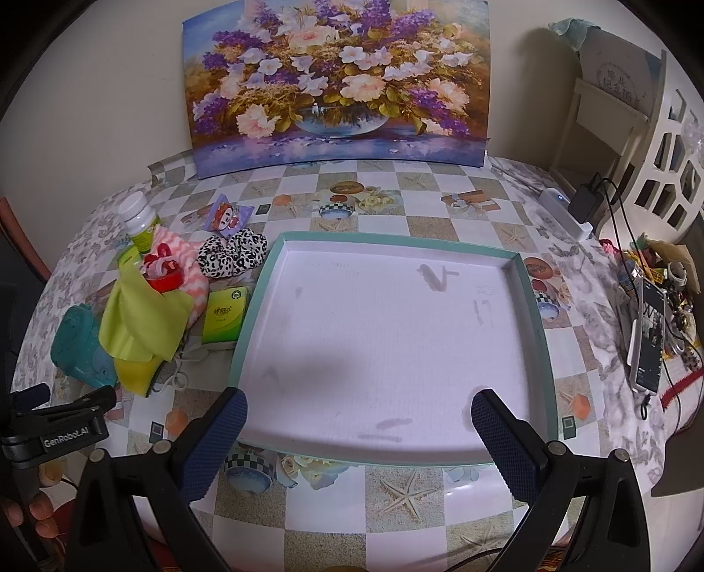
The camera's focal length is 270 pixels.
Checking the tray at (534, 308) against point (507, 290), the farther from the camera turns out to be point (507, 290).
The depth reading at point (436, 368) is 9.4 in.
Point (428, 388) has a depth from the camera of 9.1 in.
